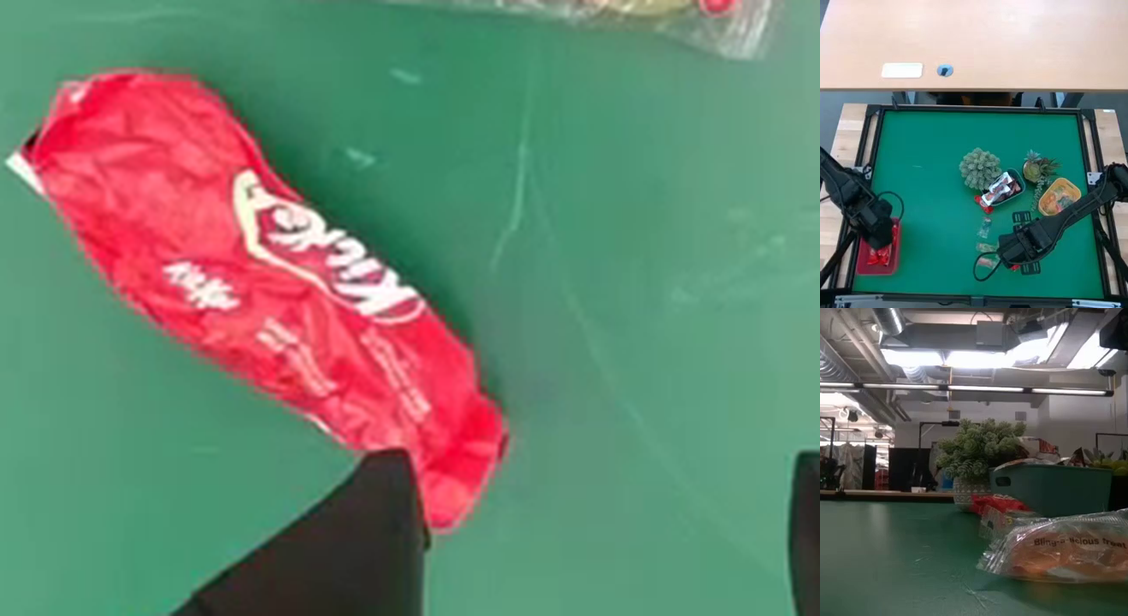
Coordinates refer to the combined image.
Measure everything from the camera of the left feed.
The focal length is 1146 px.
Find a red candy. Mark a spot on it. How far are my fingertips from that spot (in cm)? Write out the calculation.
Where the fingertips would meet: pixel (608, 522), depth ≈ 10.9 cm
Red candy: pixel (259, 277), depth ≈ 16.7 cm
Ahead = object depth - fingertip depth = 16.7 - 10.9 = 5.8 cm
Right of the fingertips ≈ -4.5 cm
Down from the fingertips ≈ -2.6 cm
Total distance = √(ahead² + right² + down²) = √(5.8² + (-4.5)² + (-2.6)²) = 7.8 cm
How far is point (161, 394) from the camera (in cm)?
19.6
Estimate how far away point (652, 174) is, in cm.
18.5
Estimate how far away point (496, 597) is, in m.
0.209
